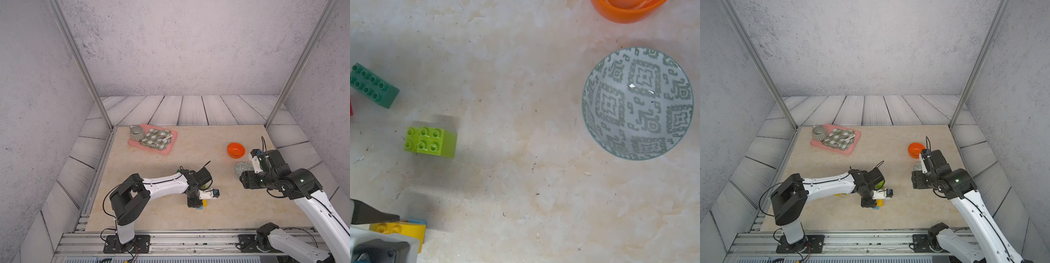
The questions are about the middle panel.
Verify: width of the lime brick at (429, 142) > 0.02 m? Yes or no?
Yes
In the real world, how long is the lime brick at (429, 142) in meters? Digits only.
0.064
